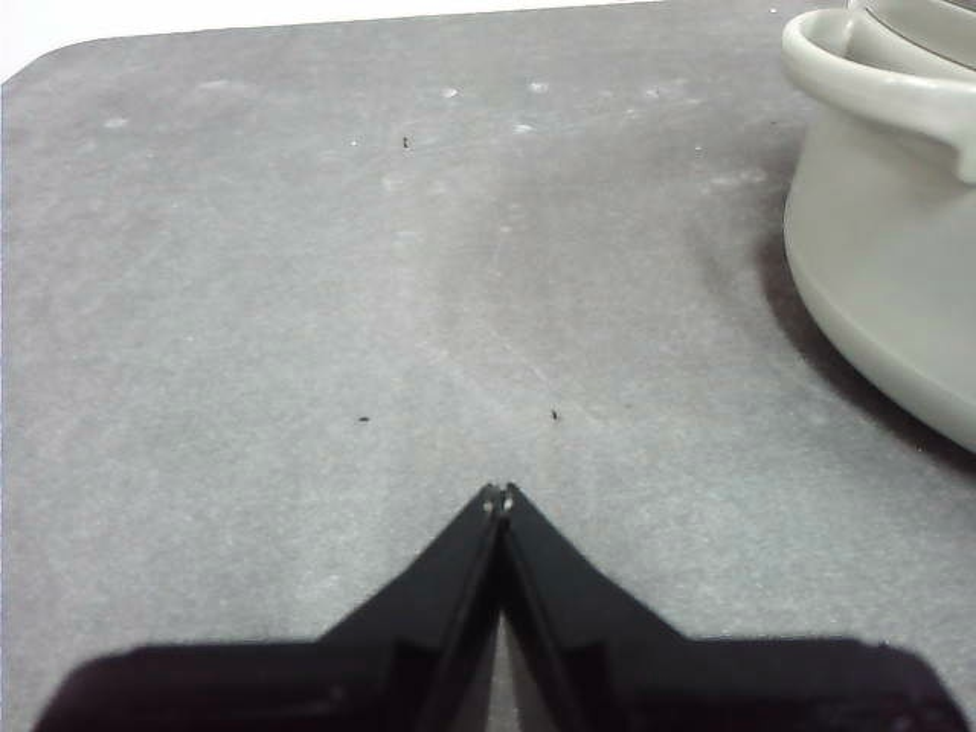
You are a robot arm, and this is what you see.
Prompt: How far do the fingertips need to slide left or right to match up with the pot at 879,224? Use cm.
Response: 11.8 cm right to line up with the pot at 879,224.

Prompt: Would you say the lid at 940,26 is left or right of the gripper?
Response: right

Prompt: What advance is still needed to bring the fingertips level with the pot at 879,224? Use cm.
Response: 10.4 cm forward.

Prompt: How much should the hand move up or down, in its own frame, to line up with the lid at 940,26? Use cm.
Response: The up/down move of the end effector in its own frame that lines it up with the lid at 940,26 is 9.2 cm up.

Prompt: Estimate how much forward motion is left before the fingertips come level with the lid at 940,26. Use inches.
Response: About 3.5 in, forward only.

